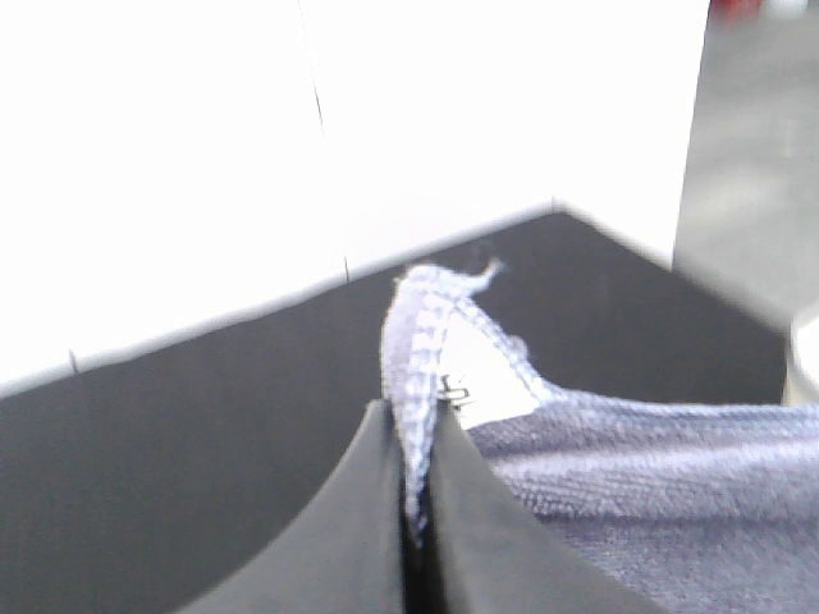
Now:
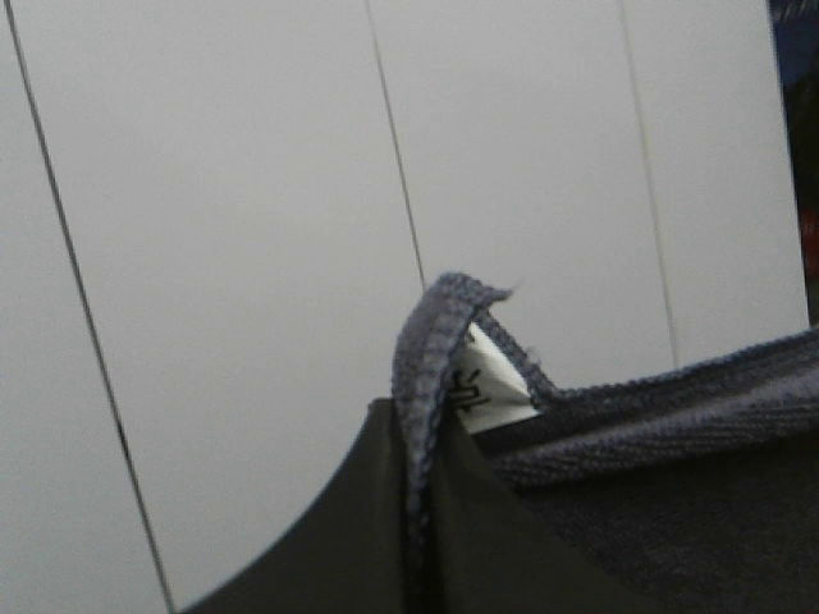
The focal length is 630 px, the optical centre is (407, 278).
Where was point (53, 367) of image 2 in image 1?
out of view
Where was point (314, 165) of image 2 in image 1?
out of view
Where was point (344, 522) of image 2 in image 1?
on the gripper
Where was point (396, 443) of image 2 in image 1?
on the gripper
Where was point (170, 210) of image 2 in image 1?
out of view
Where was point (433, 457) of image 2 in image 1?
on the gripper
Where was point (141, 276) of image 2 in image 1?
out of view
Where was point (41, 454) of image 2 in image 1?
out of view
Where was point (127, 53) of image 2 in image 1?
out of view
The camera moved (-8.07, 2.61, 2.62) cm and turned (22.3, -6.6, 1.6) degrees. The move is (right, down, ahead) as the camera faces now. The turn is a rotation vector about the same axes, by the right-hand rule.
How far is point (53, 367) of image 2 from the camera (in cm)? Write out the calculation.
Same point in image 1: out of view, so can't triangulate
Depth ~ 64.8 cm
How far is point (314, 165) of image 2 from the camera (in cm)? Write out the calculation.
Same point in image 1: out of view, so can't triangulate
Depth ~ 77.8 cm
